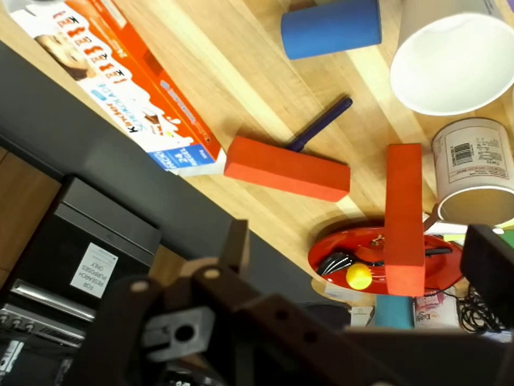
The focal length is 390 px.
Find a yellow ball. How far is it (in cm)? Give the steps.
Location: (358, 276)
Opposite edges: (353, 264), (365, 288)
Span in pixels = √((365 − 353)² + (288 − 264)²) = 27 px
True span ≈ 4.9 cm
Depth = focal length × true span ÷ span in pixels = 390 × 4.9 ÷ 27 = 70.8 cm
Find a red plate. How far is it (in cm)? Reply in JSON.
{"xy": [440, 271], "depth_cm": 65.2}
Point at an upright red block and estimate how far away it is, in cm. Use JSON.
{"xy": [406, 214], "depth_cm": 39.1}
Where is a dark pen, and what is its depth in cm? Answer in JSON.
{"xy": [319, 123], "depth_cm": 42.8}
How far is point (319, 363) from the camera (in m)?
0.07
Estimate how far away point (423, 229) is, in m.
0.38
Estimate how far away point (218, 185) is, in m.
0.57
